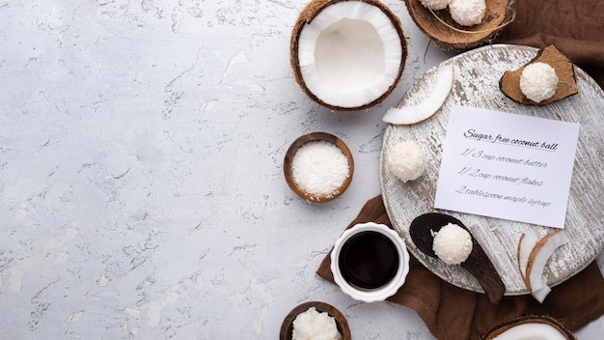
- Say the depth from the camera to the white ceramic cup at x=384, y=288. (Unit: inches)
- around 34 inches
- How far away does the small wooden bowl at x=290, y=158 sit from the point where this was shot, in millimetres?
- around 877 millimetres
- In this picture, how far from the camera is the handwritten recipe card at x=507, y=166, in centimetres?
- around 87 centimetres
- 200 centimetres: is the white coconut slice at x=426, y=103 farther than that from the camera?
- no
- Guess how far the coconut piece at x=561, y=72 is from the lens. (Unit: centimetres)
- around 85 centimetres
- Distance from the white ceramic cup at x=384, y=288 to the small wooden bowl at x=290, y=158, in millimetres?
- around 154 millimetres
